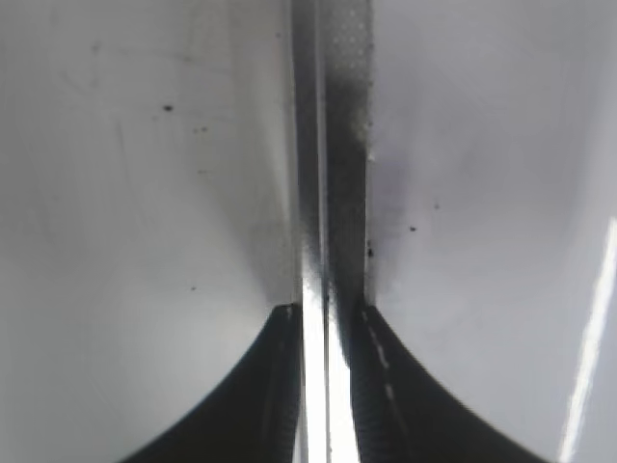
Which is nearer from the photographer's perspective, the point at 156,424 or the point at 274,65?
the point at 274,65

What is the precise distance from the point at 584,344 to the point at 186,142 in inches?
4.34

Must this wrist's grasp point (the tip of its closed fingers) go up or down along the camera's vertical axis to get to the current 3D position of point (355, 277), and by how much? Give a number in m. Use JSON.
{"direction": "up", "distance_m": 0.021}

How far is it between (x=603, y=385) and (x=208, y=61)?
129 millimetres

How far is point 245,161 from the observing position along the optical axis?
3.97 inches

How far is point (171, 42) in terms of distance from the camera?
0.091 metres

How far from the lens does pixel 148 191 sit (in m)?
0.106

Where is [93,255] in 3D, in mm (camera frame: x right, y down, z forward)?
(-49, 9, 110)

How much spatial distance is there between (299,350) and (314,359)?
0.012 m

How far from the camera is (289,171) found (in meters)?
0.100

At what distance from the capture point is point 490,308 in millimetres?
115

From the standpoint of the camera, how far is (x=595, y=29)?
0.310 feet

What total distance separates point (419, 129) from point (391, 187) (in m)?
0.013

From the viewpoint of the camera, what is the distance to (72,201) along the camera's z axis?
0.105 m

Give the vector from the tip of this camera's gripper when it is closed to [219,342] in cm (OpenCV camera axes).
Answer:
(-2.5, -0.3, 0.0)

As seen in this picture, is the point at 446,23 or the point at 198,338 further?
the point at 198,338

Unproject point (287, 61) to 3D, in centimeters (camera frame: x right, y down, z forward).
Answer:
(-0.4, -2.9, 9.0)

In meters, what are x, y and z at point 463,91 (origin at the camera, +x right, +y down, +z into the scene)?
(0.031, -0.025, 0.095)

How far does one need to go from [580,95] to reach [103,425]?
0.462ft

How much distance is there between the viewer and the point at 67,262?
0.110m

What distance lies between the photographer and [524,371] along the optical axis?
0.124m

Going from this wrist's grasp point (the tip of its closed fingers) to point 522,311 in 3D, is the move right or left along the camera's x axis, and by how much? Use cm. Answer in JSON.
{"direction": "right", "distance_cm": 4.9}

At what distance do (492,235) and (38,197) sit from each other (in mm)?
101

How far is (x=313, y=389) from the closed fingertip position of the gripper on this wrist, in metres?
0.009

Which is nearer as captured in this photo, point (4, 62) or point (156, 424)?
point (4, 62)
